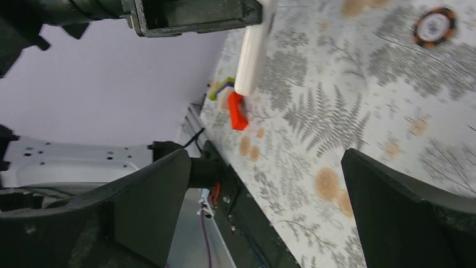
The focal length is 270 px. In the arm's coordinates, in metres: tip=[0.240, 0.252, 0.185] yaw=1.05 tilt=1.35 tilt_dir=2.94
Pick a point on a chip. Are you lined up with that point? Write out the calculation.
Chip: at (435, 28)
Spot straight below the gripper: (424, 175)
Error right in the picture ≈ 0.036 m
Error up in the picture ≈ 0.137 m
Picture right, in the arm's axes = (cos(yaw), sin(yaw)) = (cos(1.05), sin(1.05)) = (0.498, 0.867)
Picture up, in the arm's axes = (-sin(yaw), cos(yaw)) = (-0.867, 0.498)
Move = error right × picture right + error up × picture up = 0.036 × (0.498, 0.867) + 0.137 × (-0.867, 0.498) = (-0.101, 0.099) m
Target = tip + move = (0.240, 0.252) + (-0.101, 0.099) = (0.139, 0.351) m
Length of the move = √((-0.101)² + 0.099²) = 0.141 m
Lined up (within 0.02 m)? 0.141 ≥ 0.02, so no
